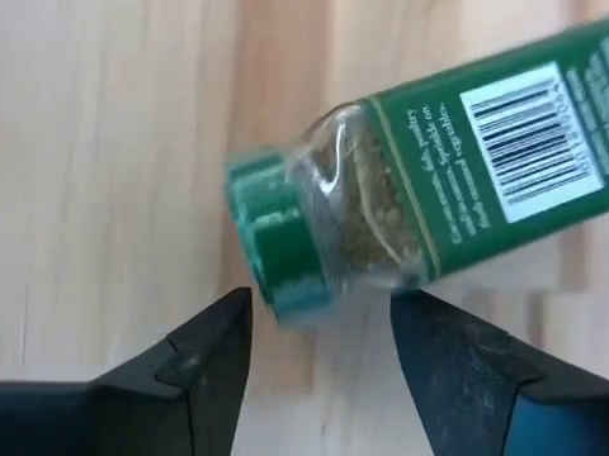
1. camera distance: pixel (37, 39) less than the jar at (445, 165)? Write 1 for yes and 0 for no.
0
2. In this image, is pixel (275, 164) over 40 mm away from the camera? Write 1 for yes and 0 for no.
1
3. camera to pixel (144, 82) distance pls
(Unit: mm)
Its depth is about 119 mm.
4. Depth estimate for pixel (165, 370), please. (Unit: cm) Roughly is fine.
6 cm, roughly.
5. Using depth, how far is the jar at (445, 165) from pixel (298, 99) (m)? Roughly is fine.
Best guess: 0.06 m.
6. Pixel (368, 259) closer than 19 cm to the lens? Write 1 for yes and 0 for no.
1
